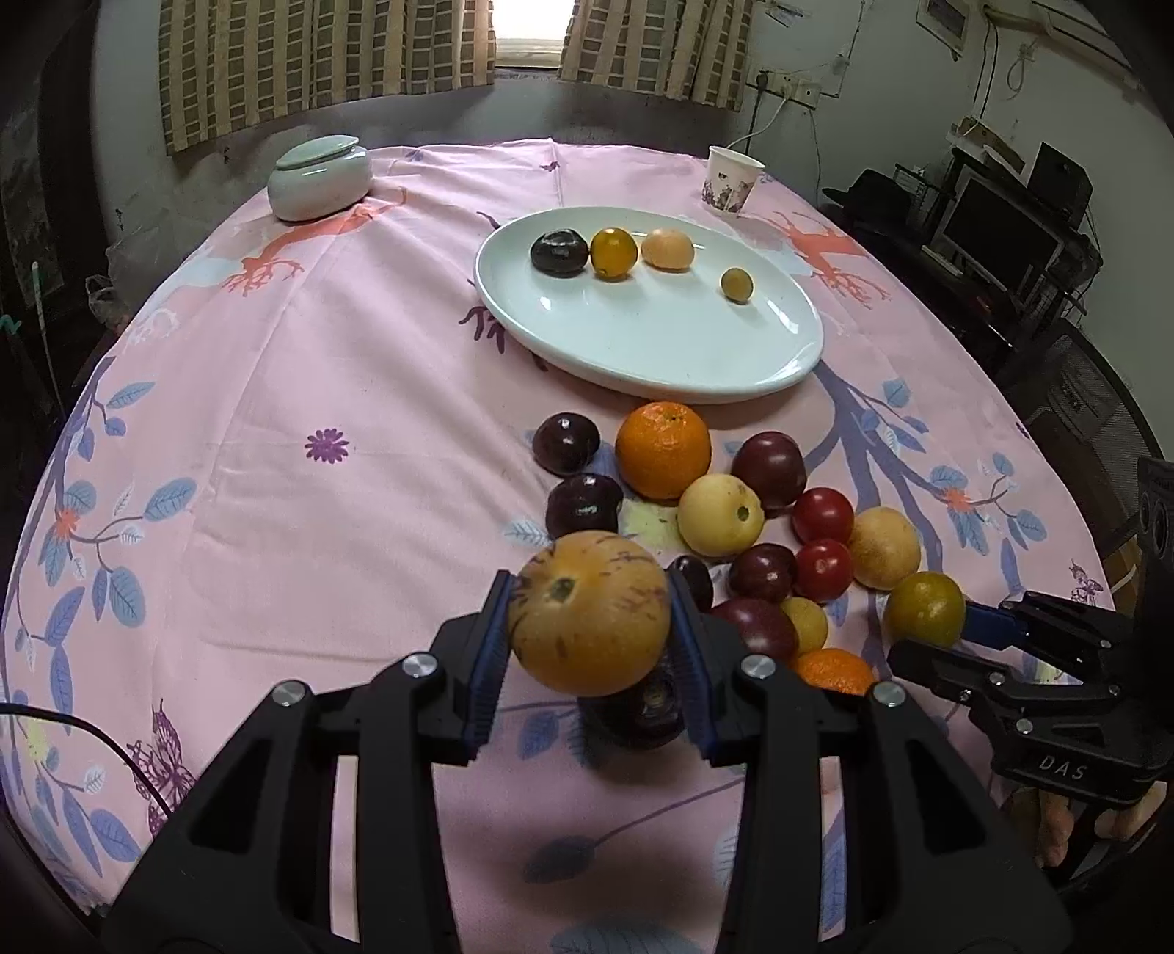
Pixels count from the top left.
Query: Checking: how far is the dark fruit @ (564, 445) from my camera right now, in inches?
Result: Approx. 8.2 inches
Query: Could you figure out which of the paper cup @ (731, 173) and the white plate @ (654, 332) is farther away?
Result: The paper cup
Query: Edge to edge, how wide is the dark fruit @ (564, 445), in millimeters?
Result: Approx. 29 millimeters
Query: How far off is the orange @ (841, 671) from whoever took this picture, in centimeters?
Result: Approx. 14.0 centimeters
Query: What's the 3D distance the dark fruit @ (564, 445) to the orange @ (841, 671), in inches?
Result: Approx. 6.1 inches
